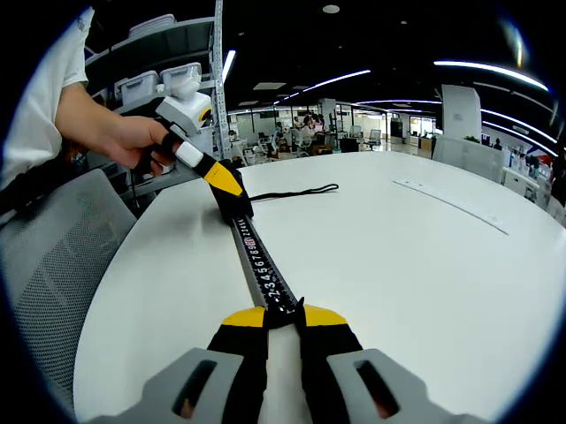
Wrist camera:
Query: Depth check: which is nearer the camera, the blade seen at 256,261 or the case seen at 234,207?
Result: The blade.
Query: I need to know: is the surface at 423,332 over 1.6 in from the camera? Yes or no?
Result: Yes.
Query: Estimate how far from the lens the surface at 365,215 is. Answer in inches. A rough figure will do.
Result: 10 in.
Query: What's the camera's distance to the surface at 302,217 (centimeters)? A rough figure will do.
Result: 26 cm.
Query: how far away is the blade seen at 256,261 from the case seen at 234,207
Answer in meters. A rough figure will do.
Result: 0.11 m.
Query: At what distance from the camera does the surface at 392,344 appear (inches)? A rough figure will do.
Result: 3 in.
